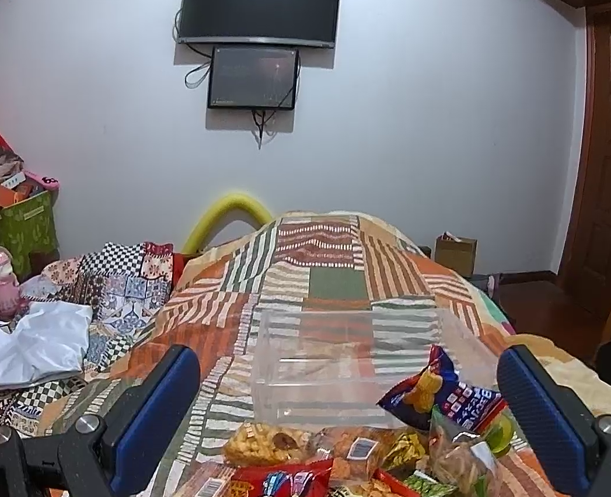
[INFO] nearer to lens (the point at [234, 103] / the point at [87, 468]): The point at [87, 468]
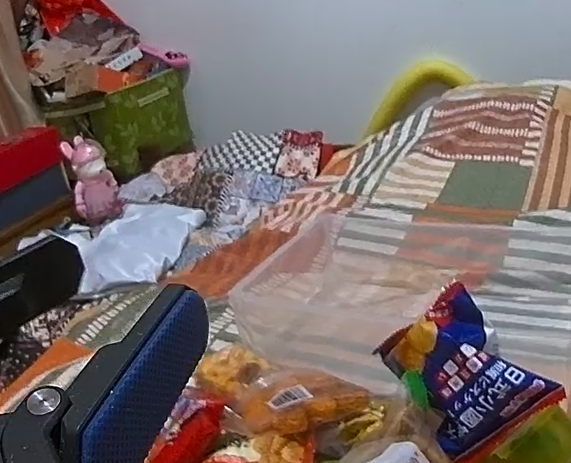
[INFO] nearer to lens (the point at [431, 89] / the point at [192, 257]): The point at [192, 257]
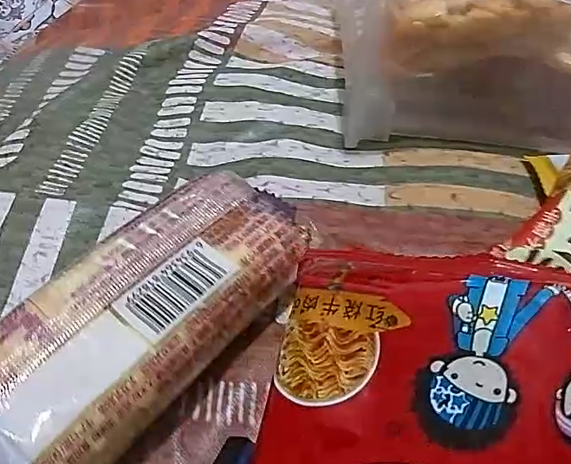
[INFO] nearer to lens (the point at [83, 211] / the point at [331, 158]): The point at [83, 211]
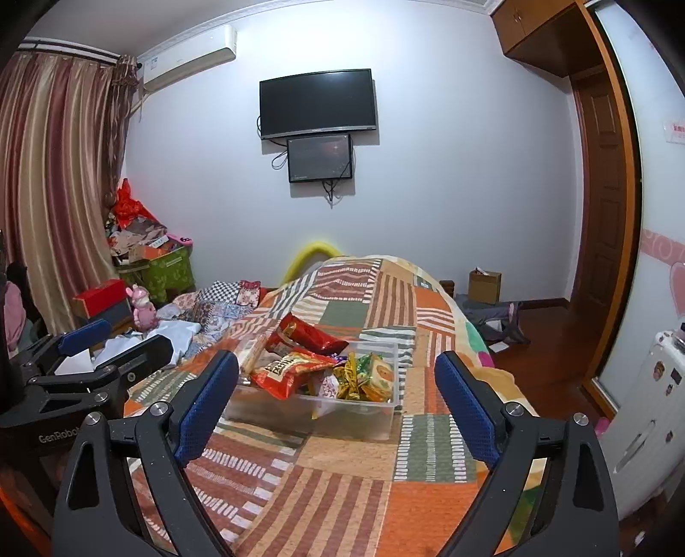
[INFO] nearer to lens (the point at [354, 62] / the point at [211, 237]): The point at [354, 62]
